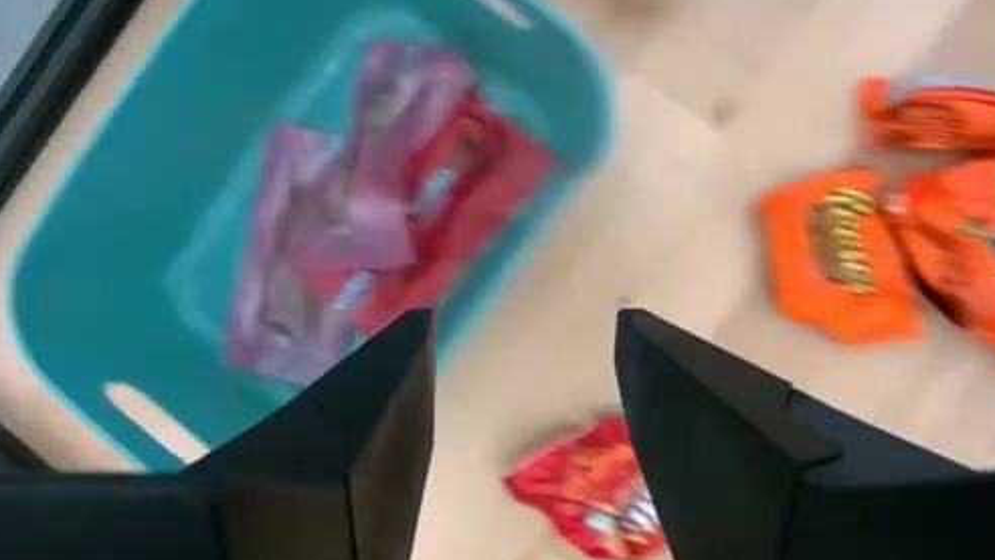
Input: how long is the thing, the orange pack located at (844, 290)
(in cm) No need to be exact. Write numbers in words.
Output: Seven centimetres
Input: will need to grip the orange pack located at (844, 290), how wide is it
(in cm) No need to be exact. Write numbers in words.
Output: Five centimetres
